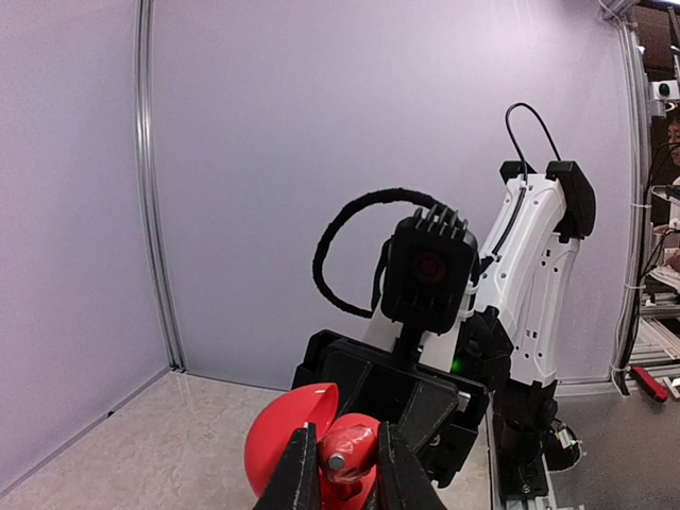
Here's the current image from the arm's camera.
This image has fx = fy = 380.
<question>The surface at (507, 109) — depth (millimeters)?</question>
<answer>580 mm or so.</answer>
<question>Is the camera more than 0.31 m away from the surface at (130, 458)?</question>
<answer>Yes.</answer>
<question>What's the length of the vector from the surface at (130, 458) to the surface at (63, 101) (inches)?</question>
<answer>Around 26 in, point to point.</answer>
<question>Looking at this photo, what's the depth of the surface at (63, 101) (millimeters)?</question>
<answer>The camera is 541 mm from the surface at (63, 101).</answer>
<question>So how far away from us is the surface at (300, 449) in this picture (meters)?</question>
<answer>About 0.08 m from the camera.</answer>
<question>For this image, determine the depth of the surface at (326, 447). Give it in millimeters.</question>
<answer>The surface at (326, 447) sits about 81 mm away.</answer>
